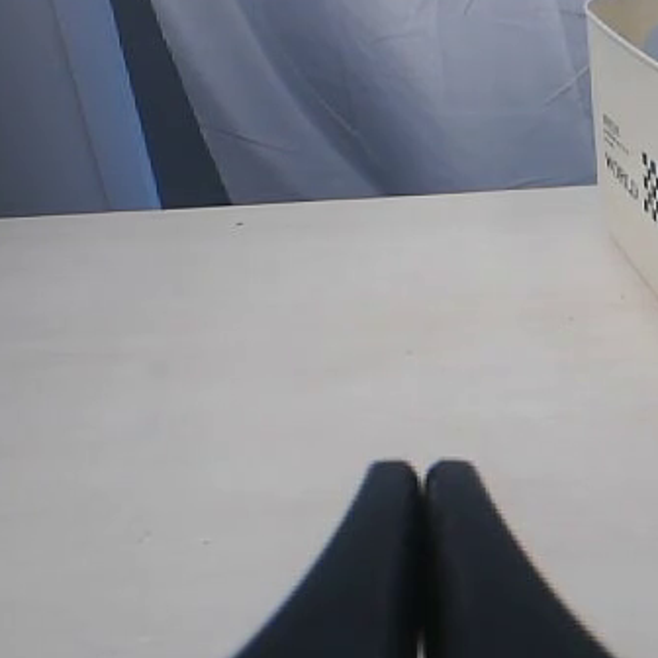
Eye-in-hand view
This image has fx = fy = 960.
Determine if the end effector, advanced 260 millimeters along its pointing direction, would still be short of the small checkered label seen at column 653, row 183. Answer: Yes
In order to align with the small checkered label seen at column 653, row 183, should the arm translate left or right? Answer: Right, no doubt.
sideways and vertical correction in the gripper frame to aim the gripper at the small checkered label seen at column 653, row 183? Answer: Shift 117 millimeters to the right and 55 millimeters down.
